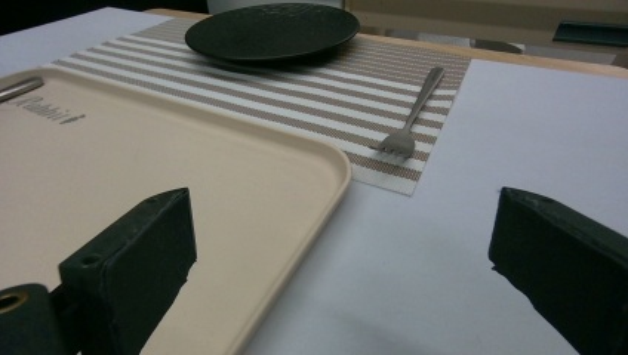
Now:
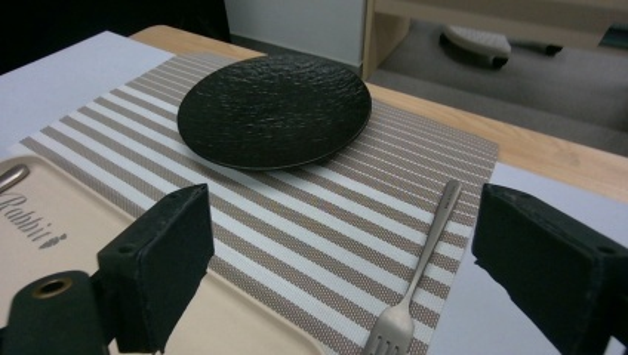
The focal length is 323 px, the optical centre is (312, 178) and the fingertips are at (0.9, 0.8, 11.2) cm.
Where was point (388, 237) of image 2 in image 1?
[383, 100]
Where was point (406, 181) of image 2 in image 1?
[395, 71]
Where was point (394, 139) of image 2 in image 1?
[380, 52]
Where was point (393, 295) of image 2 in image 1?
[393, 129]
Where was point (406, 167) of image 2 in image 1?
[393, 65]
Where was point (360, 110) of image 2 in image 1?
[348, 28]
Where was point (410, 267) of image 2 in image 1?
[405, 115]
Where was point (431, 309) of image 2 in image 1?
[428, 135]
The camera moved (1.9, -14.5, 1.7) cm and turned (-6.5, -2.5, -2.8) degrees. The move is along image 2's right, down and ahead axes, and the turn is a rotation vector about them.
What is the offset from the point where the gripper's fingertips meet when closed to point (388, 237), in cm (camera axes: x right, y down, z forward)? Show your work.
Match in image 1: (383, 100)
Lens distortion: small
With the camera's turn undone = (383, 100) rotated by (6.5, 2.5, 2.8) degrees = (406, 63)
Parallax in y = 63 - 237 = -174 px
Pixels from centre = 63 - 178 = -115 px
Depth = (focal length * move down - pixels from centre * move ahead) / parallax = (323 * (-14.5) - (-115) * 1.7) / (-174) = (-4683.5 - (-195.5)) / (-174) = -4488 / (-174) = 25.8 cm
Right of the camera = (x - centre x) * depth / focal length = (388 - 312) * 25.8 / 323 = 6.1 cm
Down from the camera = (y - centre y) * depth / focal length = (237 - 178) * 25.8 / 323 = 4.7 cm
Offset = (right, down, depth) - fingertips = (6.1, 4.7, 25.8) - (0.9, 0.8, 11.2) = (5.2, 3.9, 14.6) cm
Between the fingers? no
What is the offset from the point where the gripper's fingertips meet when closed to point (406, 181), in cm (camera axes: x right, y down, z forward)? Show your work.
Match in image 1: (395, 71)
Lens distortion: small
With the camera's turn undone = (395, 71) rotated by (6.5, 2.5, 2.8) degrees = (421, 32)
Parallax in y = 32 - 181 = -149 px
Pixels from centre = 32 - 178 = -146 px
Depth = (focal length * move down - pixels from centre * move ahead) / parallax = (323 * (-14.5) - (-146) * 1.7) / (-149) = (-4683.5 - (-248.2)) / (-149) = -4435.3 / (-149) = 29.8 cm
Right of the camera = (x - centre x) * depth / focal length = (406 - 312) * 29.8 / 323 = 8.7 cm
Down from the camera = (y - centre y) * depth / focal length = (181 - 178) * 29.8 / 323 = 0.3 cm
Offset = (right, down, depth) - fingertips = (8.7, 0.3, 29.8) - (0.9, 0.8, 11.2) = (7.8, -0.5, 18.6) cm
Between the fingers? no
